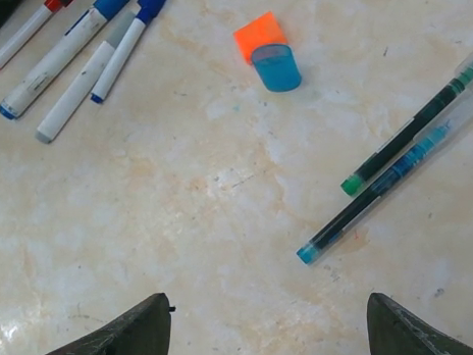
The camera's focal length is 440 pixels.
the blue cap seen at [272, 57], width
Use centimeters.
about 2.4 centimeters
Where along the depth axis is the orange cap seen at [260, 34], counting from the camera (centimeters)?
about 29.6 centimeters
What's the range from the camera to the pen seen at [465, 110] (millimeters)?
about 260 millimeters
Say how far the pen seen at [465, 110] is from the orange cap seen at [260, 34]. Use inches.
about 5.6 inches
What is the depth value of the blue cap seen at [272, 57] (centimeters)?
about 27.2 centimeters
